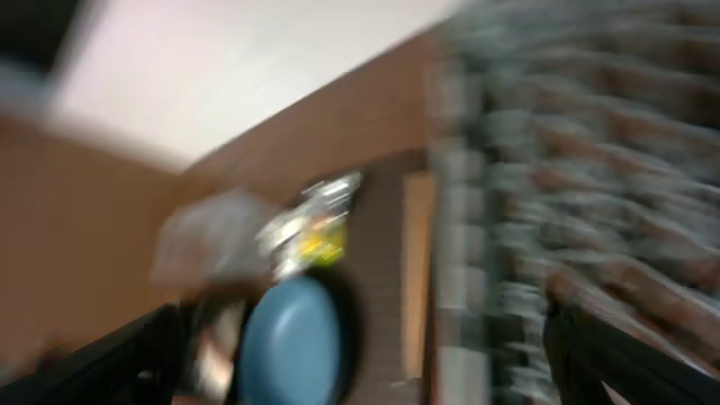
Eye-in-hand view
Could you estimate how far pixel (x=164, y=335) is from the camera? 8.7cm
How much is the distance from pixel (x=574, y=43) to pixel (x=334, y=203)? 36.4cm
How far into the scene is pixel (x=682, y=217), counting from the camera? 27.8cm
